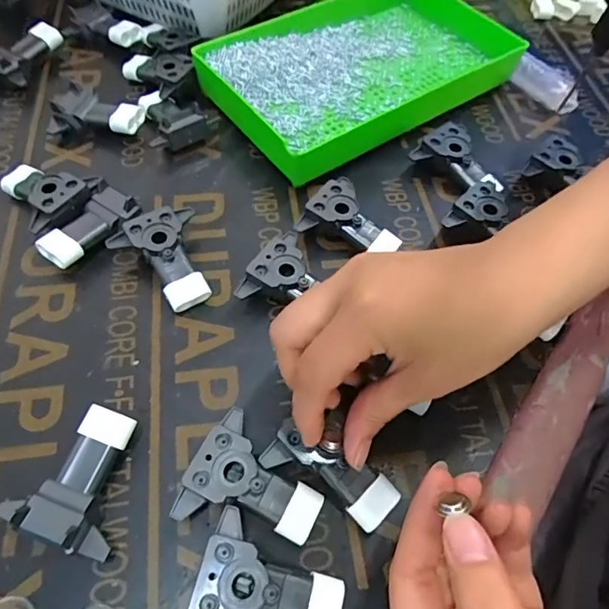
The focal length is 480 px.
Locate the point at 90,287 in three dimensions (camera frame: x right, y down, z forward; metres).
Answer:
(-0.138, -0.011, 0.308)

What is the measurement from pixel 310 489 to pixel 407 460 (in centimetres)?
5.6

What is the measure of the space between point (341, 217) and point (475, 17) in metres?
0.259

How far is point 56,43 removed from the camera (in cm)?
41.6

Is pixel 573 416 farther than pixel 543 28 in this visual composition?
No

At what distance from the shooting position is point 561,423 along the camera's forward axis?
263mm

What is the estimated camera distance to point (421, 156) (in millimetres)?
354

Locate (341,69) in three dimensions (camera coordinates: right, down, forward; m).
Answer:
(0.031, -0.202, 0.410)

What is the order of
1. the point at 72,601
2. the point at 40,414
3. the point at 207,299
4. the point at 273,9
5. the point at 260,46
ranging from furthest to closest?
the point at 273,9
the point at 260,46
the point at 207,299
the point at 40,414
the point at 72,601

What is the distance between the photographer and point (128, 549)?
9.14 inches

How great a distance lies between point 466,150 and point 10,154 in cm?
34.6

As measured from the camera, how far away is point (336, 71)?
407mm

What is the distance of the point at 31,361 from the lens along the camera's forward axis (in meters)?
0.279

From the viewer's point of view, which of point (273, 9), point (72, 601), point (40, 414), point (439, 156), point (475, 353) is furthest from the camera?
point (273, 9)

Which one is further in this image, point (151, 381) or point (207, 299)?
point (207, 299)

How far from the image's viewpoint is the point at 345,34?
43.7cm

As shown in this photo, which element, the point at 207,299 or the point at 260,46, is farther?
the point at 260,46

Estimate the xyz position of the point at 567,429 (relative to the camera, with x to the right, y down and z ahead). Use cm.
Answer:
(14.4, 6.9, 26.1)

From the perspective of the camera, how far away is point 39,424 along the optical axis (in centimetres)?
26.1

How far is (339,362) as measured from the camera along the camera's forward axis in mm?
198

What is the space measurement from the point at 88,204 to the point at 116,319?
0.084 metres

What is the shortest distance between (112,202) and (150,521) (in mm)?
202

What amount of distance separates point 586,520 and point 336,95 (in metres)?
0.355
